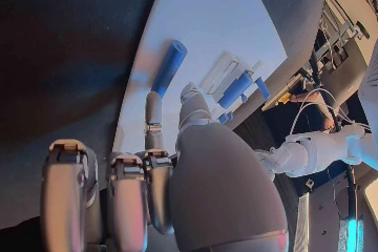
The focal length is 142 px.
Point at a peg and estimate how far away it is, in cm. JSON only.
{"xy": [168, 65], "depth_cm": 10.9}
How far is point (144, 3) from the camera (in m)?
0.074
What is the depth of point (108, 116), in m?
0.140
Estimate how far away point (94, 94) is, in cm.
10.7
